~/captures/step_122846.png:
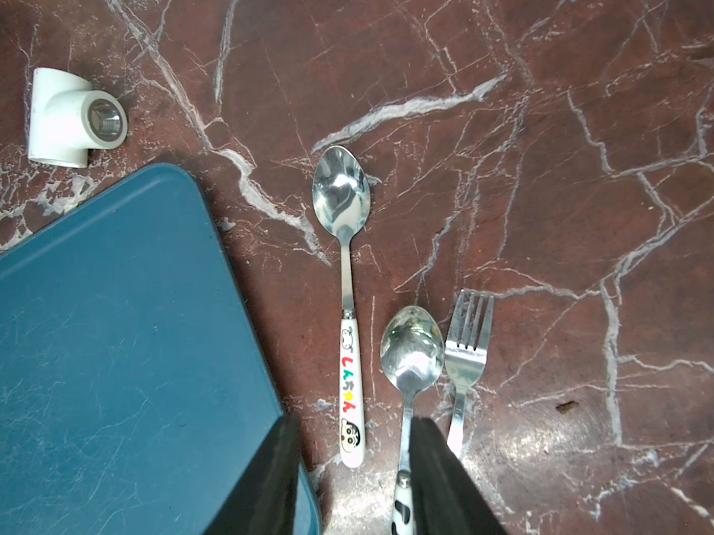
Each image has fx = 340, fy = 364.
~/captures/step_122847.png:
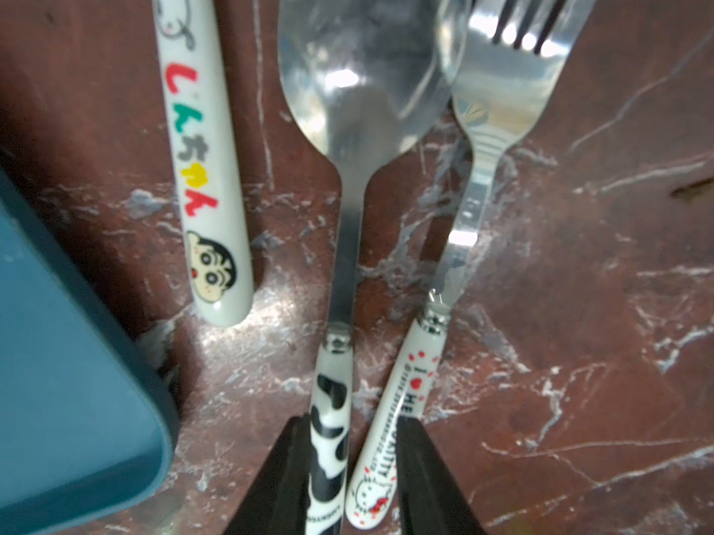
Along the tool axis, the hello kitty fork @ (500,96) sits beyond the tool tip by 0.8 inches.
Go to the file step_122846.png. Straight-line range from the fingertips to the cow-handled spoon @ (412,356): 3.9 inches.
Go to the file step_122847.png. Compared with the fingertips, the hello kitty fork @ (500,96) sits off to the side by 1.3 inches to the right.
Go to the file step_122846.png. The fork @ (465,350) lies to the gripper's right.
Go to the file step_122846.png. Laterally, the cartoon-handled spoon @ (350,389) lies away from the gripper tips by 0.1 inches to the left.
